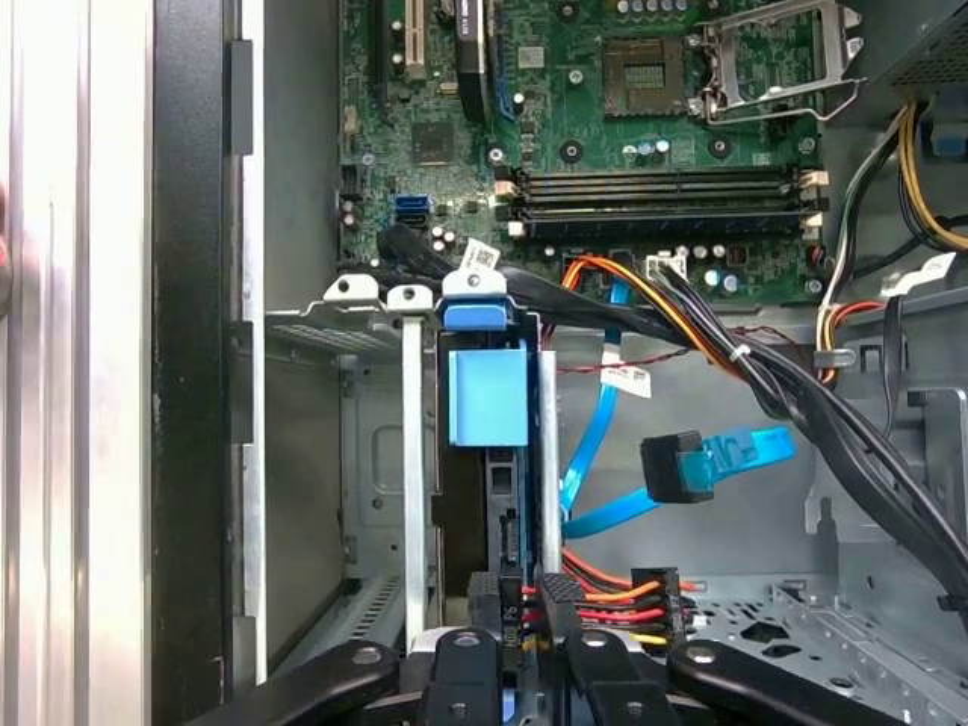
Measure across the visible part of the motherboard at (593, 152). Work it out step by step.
Physical span: about 24.3 cm
Edge pixels: (342, 152), (819, 152)
Span in pixels = 819 - 342 = 477 px
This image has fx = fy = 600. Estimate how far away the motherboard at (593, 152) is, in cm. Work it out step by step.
Distance from the camera = focal length * physical span / span in pixels = 600 * 24.3 / 477 = 30.6 cm
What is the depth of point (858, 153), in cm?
30.7
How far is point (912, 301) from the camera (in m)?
0.226
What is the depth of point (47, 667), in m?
0.328
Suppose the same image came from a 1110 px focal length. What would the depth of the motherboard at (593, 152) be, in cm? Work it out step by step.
Distance from the camera = focal length * physical span / span in pixels = 1110 * 24.3 / 477 = 56.5 cm
